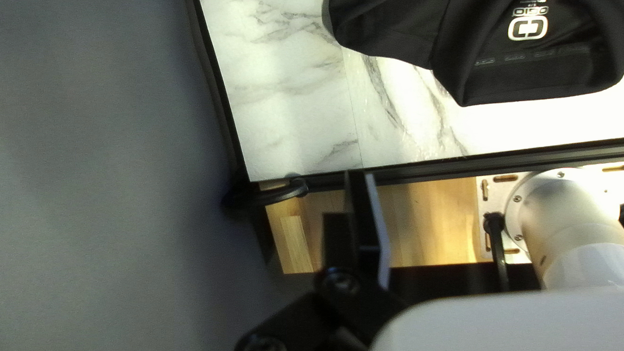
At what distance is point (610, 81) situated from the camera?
1.681 feet

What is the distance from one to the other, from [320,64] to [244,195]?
0.20m

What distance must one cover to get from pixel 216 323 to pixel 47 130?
0.32 metres

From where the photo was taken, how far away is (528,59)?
52.3 centimetres

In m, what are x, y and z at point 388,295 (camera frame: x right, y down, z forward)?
(0.016, 0.024, 0.098)

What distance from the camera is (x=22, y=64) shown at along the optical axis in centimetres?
35.9

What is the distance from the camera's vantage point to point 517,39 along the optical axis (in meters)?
0.52

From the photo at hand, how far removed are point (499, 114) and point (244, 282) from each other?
0.40m

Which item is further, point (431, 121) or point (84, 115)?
point (431, 121)

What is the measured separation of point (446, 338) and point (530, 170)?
0.57m

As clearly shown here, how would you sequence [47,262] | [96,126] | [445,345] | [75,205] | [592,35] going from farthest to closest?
[592,35]
[96,126]
[75,205]
[47,262]
[445,345]

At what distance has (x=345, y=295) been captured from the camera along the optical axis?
0.10 meters

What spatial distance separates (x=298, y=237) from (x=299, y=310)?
1.978 feet

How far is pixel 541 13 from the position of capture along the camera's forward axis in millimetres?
504

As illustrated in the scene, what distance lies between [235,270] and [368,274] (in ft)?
1.89

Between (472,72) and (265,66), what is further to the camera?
(265,66)

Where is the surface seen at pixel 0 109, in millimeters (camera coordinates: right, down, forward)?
(-218, -46, 335)

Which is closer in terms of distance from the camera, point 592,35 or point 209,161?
point 592,35

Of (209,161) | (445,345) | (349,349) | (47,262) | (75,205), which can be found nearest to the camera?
(445,345)

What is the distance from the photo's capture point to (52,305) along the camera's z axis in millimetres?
358

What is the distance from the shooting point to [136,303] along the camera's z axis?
1.486 feet

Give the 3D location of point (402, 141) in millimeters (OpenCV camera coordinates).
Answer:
(112, -42, 602)

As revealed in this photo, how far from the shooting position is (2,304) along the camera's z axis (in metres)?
0.32
